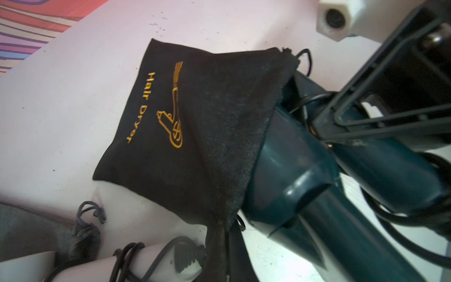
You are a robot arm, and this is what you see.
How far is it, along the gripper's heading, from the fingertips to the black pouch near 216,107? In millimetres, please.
48 mm
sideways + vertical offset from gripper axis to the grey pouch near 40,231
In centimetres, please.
22 cm left; 9 cm down
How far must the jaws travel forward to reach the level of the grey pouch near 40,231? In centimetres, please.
6 cm
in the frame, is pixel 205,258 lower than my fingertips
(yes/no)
Yes
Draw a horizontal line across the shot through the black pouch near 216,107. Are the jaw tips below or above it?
Below
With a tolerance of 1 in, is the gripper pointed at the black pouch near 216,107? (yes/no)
No
